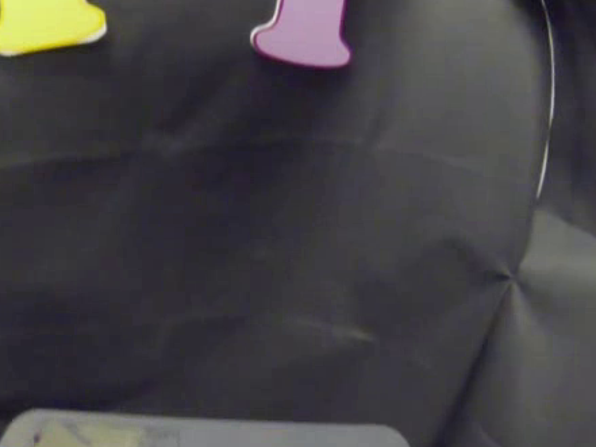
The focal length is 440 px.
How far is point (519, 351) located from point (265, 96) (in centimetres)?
54.3

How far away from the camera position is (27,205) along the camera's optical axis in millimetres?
544

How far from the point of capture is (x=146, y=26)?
480 millimetres

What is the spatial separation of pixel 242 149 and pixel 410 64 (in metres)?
0.29

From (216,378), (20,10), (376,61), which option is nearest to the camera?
(20,10)

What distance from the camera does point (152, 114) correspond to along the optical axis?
1.771 feet

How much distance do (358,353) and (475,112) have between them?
500 millimetres

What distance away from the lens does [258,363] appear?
76.2 centimetres

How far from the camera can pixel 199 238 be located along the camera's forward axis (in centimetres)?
64.1

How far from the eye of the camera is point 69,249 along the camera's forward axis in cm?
59.3

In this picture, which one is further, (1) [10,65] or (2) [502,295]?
(2) [502,295]

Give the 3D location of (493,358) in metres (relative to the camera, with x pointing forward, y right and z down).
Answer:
(0.607, 0.326, 0.212)

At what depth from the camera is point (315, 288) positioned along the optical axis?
71.7cm

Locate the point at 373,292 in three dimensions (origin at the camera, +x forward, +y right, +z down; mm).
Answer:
(705, 128, 122)

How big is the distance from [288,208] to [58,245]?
354 millimetres

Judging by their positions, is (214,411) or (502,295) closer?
(502,295)

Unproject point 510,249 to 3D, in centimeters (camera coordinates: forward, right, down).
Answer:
(60.8, 33.1, 2.3)

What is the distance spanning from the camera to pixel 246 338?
0.74 metres

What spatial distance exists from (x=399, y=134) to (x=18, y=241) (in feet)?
1.97

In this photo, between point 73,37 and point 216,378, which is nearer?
point 73,37

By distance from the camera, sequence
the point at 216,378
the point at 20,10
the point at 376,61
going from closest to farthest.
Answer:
the point at 20,10 < the point at 376,61 < the point at 216,378

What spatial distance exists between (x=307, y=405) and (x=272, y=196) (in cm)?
47.7

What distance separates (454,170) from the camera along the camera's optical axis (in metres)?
0.60
